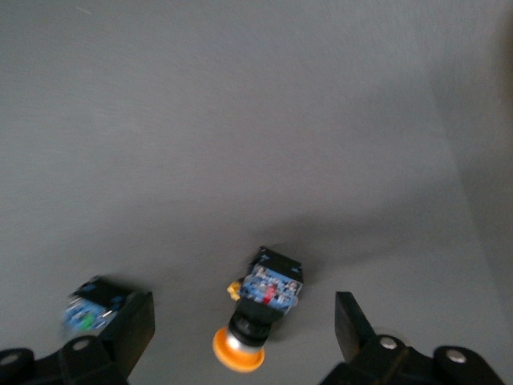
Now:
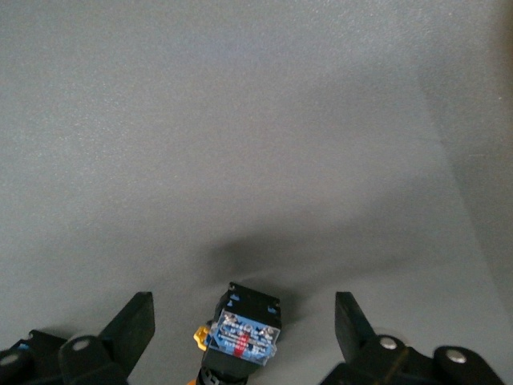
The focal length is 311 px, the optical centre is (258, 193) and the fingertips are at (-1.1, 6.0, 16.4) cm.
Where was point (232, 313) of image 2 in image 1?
[264, 267]
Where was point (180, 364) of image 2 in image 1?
[214, 313]
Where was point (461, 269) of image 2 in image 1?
[462, 259]
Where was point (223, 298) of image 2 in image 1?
[255, 257]
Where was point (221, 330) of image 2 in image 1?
[254, 281]
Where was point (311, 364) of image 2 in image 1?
[323, 330]
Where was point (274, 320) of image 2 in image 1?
[297, 276]
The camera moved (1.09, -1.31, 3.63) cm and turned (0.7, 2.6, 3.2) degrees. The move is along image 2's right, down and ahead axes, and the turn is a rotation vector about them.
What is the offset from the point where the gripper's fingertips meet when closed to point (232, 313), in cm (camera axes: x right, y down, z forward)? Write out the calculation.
Same point in image 1: (264, 267)
Lens distortion: small
Without the rotation = (264, 267) rotated by (-0.7, -2.6, -3.2) degrees = (254, 271)
Disparity in y = 271 − 313 = -42 px
Pixels from centre = 271 − 193 = 78 px
Depth = (focal length × move down − pixels from centre × move ahead) ÷ disparity = (311 × (-1.31) − 78 × 3.63) ÷ (-42) = (-407.41 − 283.14) ÷ (-42) = -690.55 ÷ (-42) = 16.4 cm
Right of the camera = (x − centre x) × depth ÷ focal length = (232 − 258) × 16.4 ÷ 311 = -1.4 cm
Down from the camera = (y − centre y) × depth ÷ focal length = (313 − 193) × 16.4 ÷ 311 = 6.3 cm
Offset = (right, down, depth) − fingertips = (-1.4, 6.3, 16.4) − (-1.1, 6.0, 16.4) = (-0.3, 0.3, 0.0) cm
Would closing now pinch that exact spot? yes
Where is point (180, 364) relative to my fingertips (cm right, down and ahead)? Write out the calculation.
Same point in image 1: (214, 313)
Lens distortion: small
Without the rotation = (214, 313) rotated by (-0.7, -2.6, -3.2) degrees = (206, 321)
Disparity in y = 321 − 364 = -43 px
Pixels from centre = 321 − 193 = 128 px
Depth = (focal length × move down − pixels from centre × move ahead) ÷ disparity = (311 × (-1.31) − 128 × 3.63) ÷ (-43) = (-407.41 − 464.64) ÷ (-43) = -872.05 ÷ (-43) = 20.3 cm
Right of the camera = (x − centre x) × depth ÷ focal length = (180 − 258) × 20.3 ÷ 311 = -5.1 cm
Down from the camera = (y − centre y) × depth ÷ focal length = (364 − 193) × 20.3 ÷ 311 = 11.2 cm
Offset = (right, down, depth) − fingertips = (-5.1, 11.2, 20.3) − (-1.1, 6.0, 16.4) = (-4.0, 5.2, 3.9) cm
Would closing now pinch that exact spot? no
